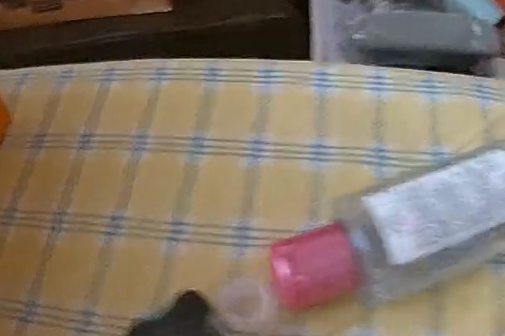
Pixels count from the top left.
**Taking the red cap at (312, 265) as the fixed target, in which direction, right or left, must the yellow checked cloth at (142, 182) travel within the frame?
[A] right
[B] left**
A

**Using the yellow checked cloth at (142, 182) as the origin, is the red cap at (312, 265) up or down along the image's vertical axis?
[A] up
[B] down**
B

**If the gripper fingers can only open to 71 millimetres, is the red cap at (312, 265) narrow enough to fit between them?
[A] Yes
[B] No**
A

